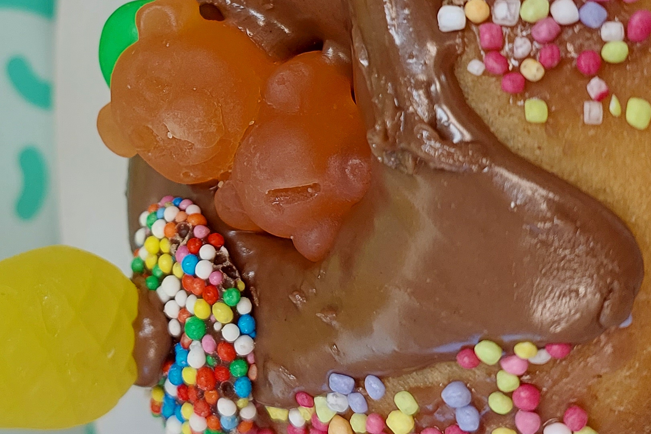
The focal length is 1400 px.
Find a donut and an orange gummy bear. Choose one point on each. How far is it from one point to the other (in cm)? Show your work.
Donut: pixel (432, 156), depth ≈ 14.1 cm
Orange gummy bear: pixel (301, 158), depth ≈ 14.7 cm
Offset in the image plane ≈ 1.3 cm
Depth offset = 14.7 − 14.1 = 0.6 cm
Distance = √(offset in the image plane² + depth offset²) = √(1.3² + 0.6²) = 1.4 cm
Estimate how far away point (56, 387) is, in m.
0.159
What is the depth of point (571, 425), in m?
0.143
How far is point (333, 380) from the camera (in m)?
0.154
